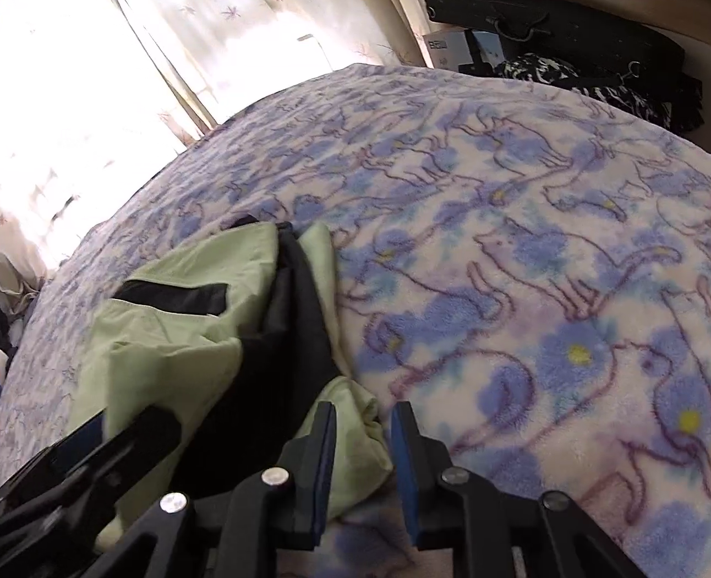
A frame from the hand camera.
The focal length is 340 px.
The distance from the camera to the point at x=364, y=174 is 36.7 cm.
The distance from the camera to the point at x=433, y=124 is 37.7 cm.
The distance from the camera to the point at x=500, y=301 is 18.9 cm.
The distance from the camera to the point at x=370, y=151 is 40.3 cm.
